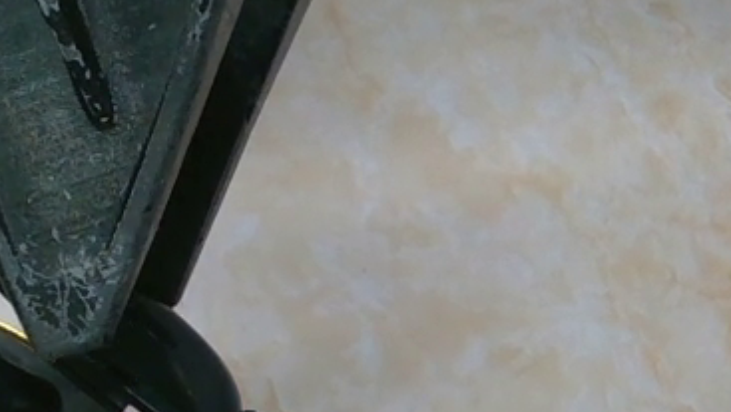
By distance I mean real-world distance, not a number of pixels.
Input: How long would a straight line from the spot at pixel (614,162) to the spot at pixel (293,110) be?
Output: 19.3 cm
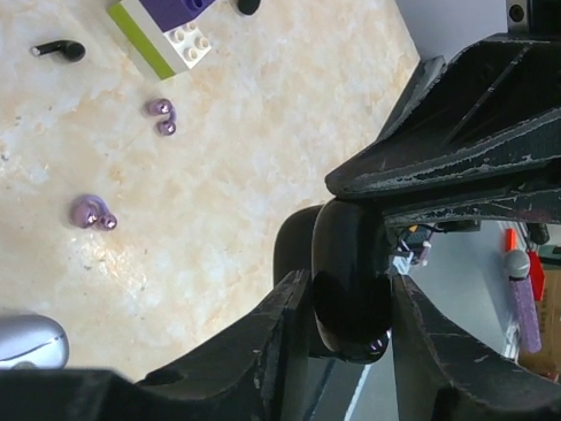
Input: How long would a straight line from the spot at pixel (10,78) to the spot at pixel (532,296) be?
Output: 100.5 cm
